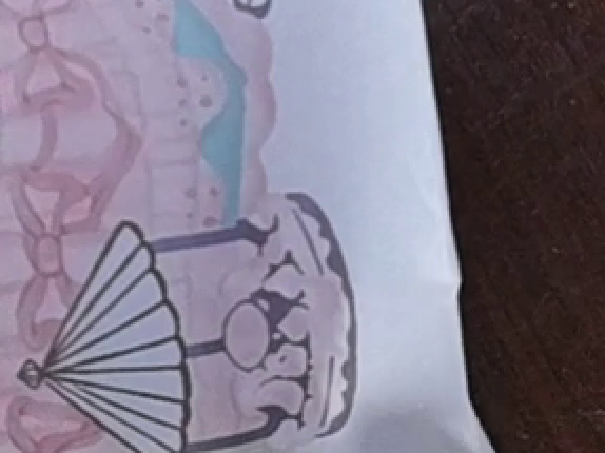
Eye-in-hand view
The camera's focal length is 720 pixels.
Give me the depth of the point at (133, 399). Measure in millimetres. 100 mm
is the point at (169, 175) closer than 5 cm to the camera No
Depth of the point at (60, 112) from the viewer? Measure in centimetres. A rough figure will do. 9 cm
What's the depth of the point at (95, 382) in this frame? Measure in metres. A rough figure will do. 0.10 m
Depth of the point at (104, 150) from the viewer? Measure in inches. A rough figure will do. 4 in
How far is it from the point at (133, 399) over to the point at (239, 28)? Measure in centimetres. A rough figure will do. 6 cm
